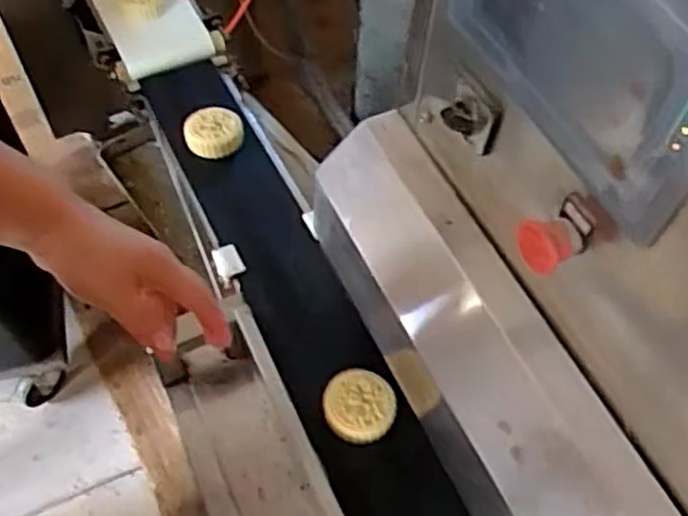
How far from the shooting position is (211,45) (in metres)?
1.092

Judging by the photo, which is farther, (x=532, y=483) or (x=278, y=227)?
(x=278, y=227)

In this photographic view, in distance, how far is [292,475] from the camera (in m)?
0.811

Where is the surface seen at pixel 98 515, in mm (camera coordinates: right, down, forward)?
(-462, 485, 1388)

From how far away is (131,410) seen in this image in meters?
1.465

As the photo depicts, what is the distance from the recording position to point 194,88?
41.43 inches

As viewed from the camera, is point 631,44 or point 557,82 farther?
point 557,82

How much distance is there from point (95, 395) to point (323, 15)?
48.02 inches

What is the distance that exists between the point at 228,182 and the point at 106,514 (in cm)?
78.7

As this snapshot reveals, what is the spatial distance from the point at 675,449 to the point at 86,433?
3.978 ft

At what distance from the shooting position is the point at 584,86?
17.02 inches

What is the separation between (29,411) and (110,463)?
0.193 meters

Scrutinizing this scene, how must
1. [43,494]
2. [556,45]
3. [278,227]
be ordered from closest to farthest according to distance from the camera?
1. [556,45]
2. [278,227]
3. [43,494]

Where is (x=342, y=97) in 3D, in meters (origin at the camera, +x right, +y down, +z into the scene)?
(-0.005, -0.425, 1.954)

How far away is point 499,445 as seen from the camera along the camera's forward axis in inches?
21.93

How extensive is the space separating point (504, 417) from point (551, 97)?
0.240 meters

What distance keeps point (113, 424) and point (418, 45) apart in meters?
1.115

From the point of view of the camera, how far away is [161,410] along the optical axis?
1479mm

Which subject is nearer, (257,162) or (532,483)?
(532,483)

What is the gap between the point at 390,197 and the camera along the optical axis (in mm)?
655

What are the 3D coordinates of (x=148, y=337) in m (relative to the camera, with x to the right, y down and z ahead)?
(-0.139, 0.057, 0.525)

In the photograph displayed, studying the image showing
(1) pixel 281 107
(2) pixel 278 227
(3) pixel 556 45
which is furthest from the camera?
(1) pixel 281 107

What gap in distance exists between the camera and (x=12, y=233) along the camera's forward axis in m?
0.489
